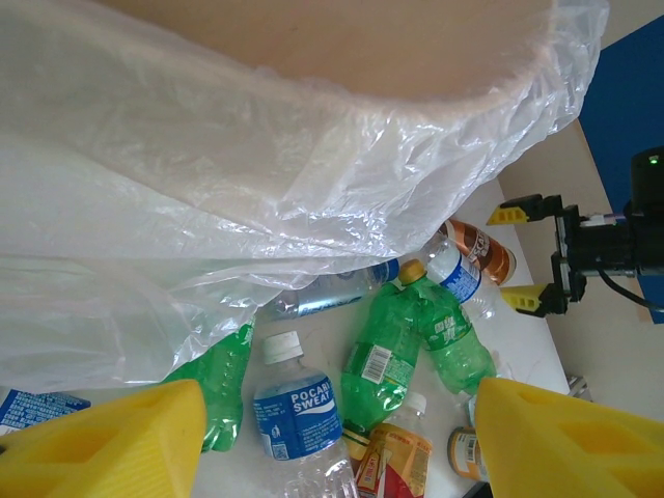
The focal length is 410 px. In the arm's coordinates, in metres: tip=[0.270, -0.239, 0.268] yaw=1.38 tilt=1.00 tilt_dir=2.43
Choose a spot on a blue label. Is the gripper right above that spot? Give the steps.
Blue label: pixel (298, 420)
Spot straight below the gripper: (118, 406)
Gap right in the picture ≈ 0.111 m
Gap up in the picture ≈ -0.009 m
Picture right, in the arm's axes = (cos(yaw), sin(yaw)) = (cos(1.38), sin(1.38)) = (0.190, 0.982)
Picture up, in the arm's axes = (-sin(yaw), cos(yaw)) = (-0.982, 0.190)
Move = gap right · picture right + gap up · picture up = 0.111 · (0.190, 0.982) + (-0.009) · (-0.982, 0.190) = (0.030, 0.107) m
New position = tip + move = (0.270, -0.239) + (0.030, 0.107) = (0.300, -0.132) m
Length of the move = √(0.030² + 0.107²) = 0.111 m
Lined up (within 0.02 m)? 0.111 ≥ 0.02, so no
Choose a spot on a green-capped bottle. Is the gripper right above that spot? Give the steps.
Green-capped bottle: pixel (381, 362)
Spot straight below the gripper: (118, 406)
Gap right in the picture ≈ 0.199 m
Gap up in the picture ≈ 0.036 m
Picture right, in the arm's axes = (cos(yaw), sin(yaw)) = (cos(1.38), sin(1.38)) = (0.190, 0.982)
Picture up, in the arm's axes = (-sin(yaw), cos(yaw)) = (-0.982, 0.190)
Move = gap right · picture right + gap up · picture up = 0.199 · (0.190, 0.982) + 0.036 · (-0.982, 0.190) = (0.002, 0.202) m
New position = tip + move = (0.270, -0.239) + (0.002, 0.202) = (0.272, -0.037) m
Length of the move = √(0.002² + 0.202²) = 0.202 m
Lined up (within 0.02 m)? 0.202 ≥ 0.02, so no
